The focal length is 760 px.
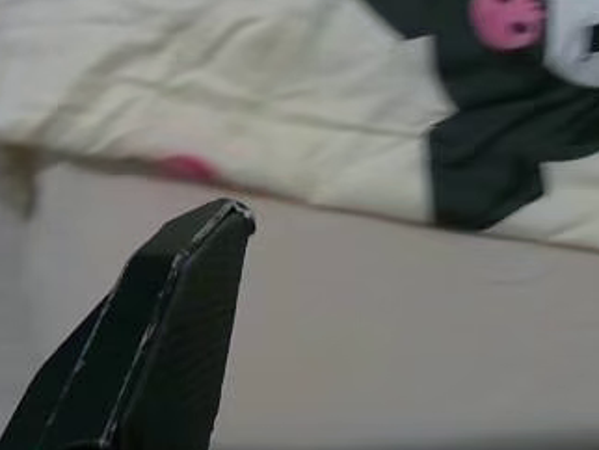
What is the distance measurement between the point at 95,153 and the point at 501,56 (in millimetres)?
221

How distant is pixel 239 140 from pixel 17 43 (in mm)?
132

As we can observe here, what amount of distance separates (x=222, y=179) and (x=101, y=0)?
0.117 meters

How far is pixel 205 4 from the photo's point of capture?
0.415 meters

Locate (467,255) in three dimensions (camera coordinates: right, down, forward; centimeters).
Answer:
(8.9, 1.7, 40.3)

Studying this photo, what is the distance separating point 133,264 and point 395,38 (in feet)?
1.119

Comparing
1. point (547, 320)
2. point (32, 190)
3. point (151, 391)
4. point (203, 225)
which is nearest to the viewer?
point (151, 391)

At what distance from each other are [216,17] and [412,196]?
0.142 m

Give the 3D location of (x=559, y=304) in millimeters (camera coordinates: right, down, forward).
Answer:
(135, 42, 392)

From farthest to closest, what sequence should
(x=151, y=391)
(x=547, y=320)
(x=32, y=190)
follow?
(x=32, y=190) → (x=547, y=320) → (x=151, y=391)

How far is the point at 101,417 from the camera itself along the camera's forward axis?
7.3cm

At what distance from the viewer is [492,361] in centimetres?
38.9

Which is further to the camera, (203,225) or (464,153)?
(464,153)

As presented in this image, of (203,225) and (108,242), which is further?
(108,242)

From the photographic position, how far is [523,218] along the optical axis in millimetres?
398

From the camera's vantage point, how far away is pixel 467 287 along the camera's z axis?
1.310ft

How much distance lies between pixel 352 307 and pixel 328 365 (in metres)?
0.031

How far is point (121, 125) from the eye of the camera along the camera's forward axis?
0.415 meters

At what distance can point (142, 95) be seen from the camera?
416 mm

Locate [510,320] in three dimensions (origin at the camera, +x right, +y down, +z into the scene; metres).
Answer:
(0.109, 0.050, 0.393)

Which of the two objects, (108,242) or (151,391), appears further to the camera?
(108,242)

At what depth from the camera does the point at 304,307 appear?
0.405m

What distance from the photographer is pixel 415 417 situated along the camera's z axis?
1.270 ft
